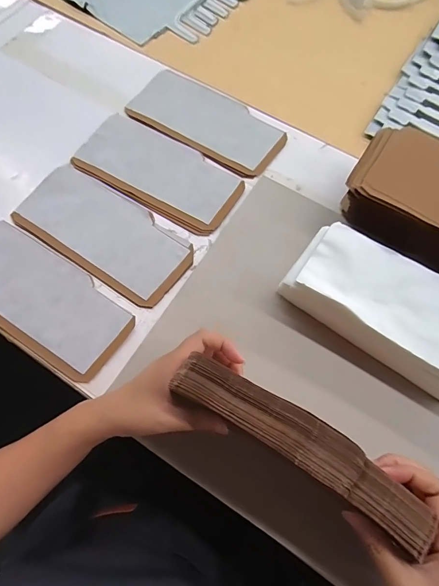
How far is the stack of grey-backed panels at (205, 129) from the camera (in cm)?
52.9
